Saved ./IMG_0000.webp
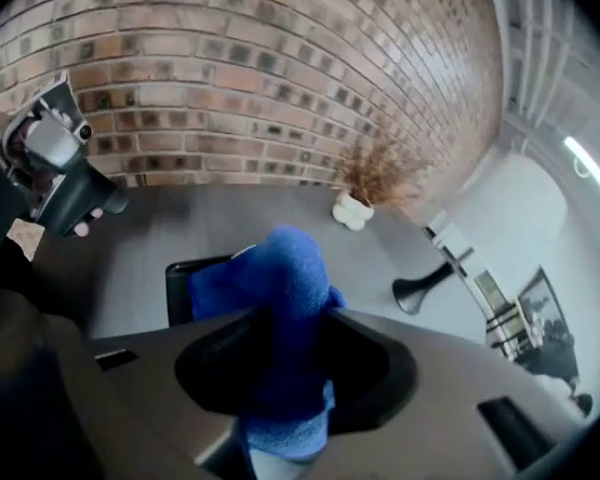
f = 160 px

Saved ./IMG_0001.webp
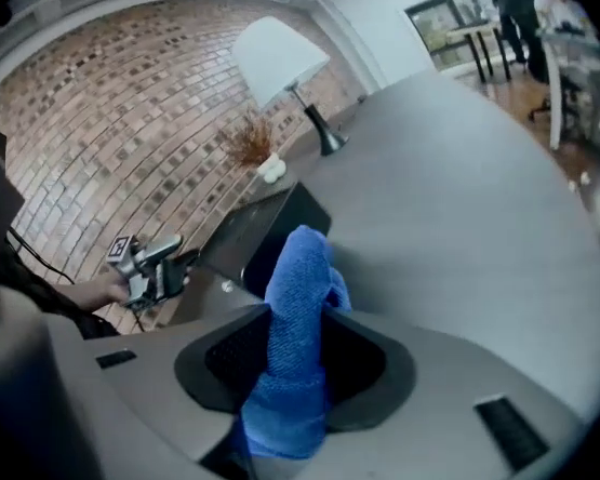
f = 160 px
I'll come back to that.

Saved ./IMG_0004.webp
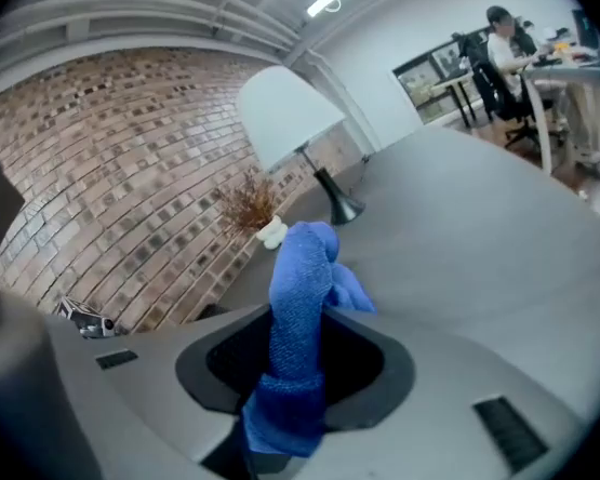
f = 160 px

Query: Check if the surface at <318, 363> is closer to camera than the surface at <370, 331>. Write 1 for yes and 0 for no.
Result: 0
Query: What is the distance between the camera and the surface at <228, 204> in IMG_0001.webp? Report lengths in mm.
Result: Close to 735 mm.
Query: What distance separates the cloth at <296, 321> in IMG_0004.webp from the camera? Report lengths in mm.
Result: The cloth at <296, 321> in IMG_0004.webp sits about 98 mm away.
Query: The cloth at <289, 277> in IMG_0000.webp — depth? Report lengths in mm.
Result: Maybe 101 mm.
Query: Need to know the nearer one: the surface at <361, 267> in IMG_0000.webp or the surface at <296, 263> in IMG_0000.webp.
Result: The surface at <296, 263> in IMG_0000.webp is closer.
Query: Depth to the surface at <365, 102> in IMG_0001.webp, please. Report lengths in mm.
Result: It's roughly 522 mm from the lens.
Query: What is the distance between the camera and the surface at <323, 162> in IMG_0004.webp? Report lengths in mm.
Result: That's 1566 mm.
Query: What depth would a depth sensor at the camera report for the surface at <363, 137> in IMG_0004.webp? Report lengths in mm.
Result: Close to 2744 mm.
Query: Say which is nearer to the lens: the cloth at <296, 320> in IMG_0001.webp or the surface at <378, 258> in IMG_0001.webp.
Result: The cloth at <296, 320> in IMG_0001.webp, it seems.
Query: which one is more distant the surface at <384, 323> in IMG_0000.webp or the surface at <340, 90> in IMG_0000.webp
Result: The surface at <340, 90> in IMG_0000.webp is farther.
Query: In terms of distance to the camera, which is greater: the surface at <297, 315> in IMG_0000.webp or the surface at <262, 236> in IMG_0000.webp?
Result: The surface at <262, 236> in IMG_0000.webp lies farther out.
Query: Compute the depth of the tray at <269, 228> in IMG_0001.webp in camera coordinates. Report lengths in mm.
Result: It's roughly 189 mm from the lens.
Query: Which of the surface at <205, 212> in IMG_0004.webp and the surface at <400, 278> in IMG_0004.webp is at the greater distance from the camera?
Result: My answer is the surface at <205, 212> in IMG_0004.webp.
